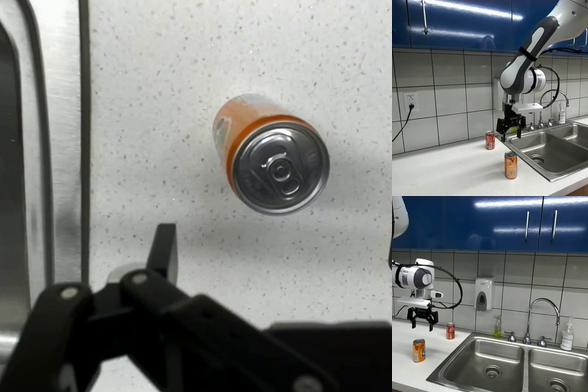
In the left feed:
Between the spot at pixel x=28, y=335 and the orange can at x=280, y=169, the object deeper in the scene is the orange can at x=280, y=169.
Along the camera's viewing axis, the spot at pixel x=95, y=247 is 13.2 inches out.
From where the picture was taken, the spot at pixel x=124, y=17 is about 10.9 inches away.
Straight-line distance, the orange can at x=280, y=169 to the spot at pixel x=124, y=17: 6.3 inches.
Between the spot at pixel x=387, y=269 and the spot at pixel x=159, y=254, the one that comes first in depth is the spot at pixel x=159, y=254.
